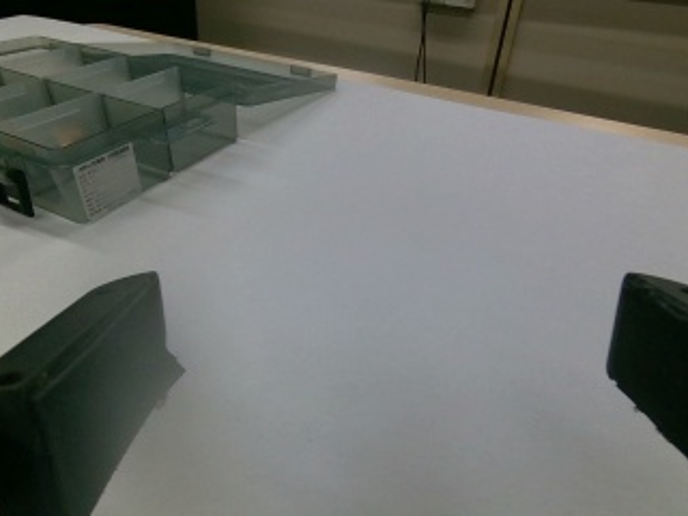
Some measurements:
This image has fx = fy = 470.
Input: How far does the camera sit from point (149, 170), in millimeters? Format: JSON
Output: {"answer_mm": 254}
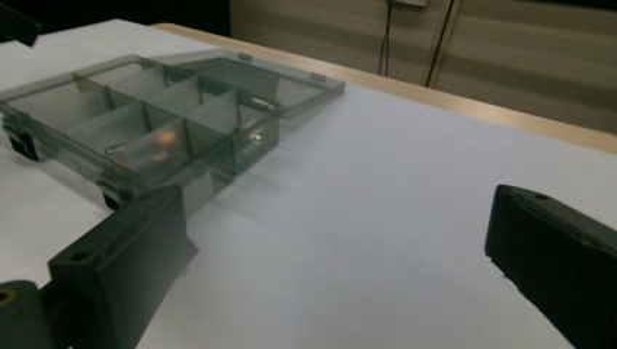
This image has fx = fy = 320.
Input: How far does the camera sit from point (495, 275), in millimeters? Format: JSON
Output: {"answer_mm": 194}
